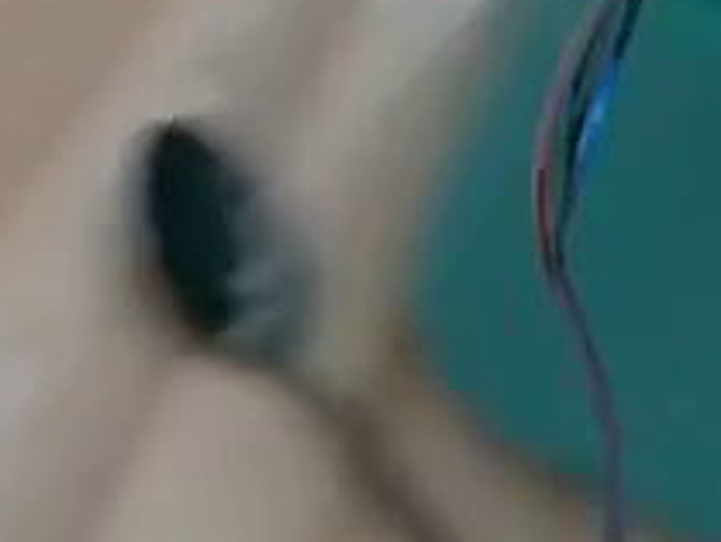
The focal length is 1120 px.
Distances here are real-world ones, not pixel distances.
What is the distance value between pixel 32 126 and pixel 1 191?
0.02 metres

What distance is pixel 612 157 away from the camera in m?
0.19

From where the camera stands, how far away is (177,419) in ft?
0.76

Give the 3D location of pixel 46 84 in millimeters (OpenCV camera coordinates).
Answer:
(-70, -42, 273)

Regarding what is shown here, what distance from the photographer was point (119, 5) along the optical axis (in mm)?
300

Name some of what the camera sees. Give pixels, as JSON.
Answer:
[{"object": "thin shiny utensil", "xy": [577, 163]}]

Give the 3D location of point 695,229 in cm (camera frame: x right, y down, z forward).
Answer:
(5.9, -0.7, 19.3)

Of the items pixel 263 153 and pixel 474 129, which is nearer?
pixel 474 129

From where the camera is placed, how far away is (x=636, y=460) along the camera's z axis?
0.25 m

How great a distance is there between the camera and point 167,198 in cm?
26.4

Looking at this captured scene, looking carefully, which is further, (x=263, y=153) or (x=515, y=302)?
(x=263, y=153)

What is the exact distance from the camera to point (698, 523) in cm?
25.6

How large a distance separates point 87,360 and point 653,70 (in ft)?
0.41

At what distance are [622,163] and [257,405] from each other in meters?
0.10

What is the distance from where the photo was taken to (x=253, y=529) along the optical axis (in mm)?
221

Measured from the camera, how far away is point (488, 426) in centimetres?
25.8

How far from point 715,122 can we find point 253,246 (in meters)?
0.12

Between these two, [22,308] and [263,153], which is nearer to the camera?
[22,308]
